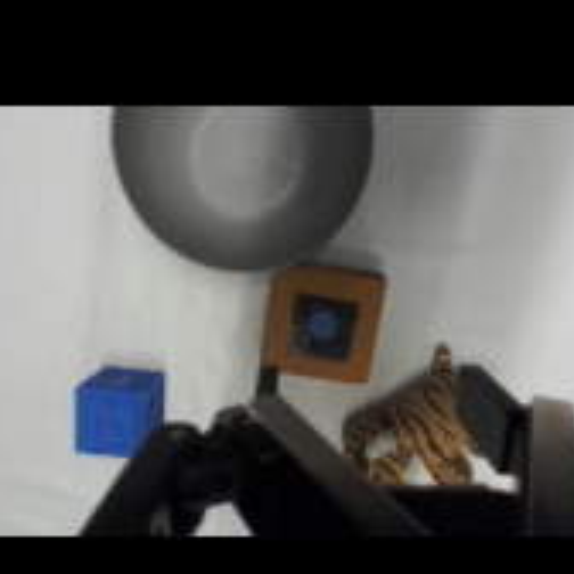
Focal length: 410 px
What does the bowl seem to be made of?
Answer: Metal, by the look of it
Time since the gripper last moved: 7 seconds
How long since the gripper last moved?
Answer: 7 seconds
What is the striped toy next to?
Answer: The gripper's fingers
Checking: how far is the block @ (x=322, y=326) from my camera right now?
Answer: 33.0 centimeters
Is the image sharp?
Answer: No, it is somewhat blurry and low in resolution.
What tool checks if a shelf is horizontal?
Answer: A spirit level
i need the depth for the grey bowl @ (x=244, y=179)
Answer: 35.4 centimeters
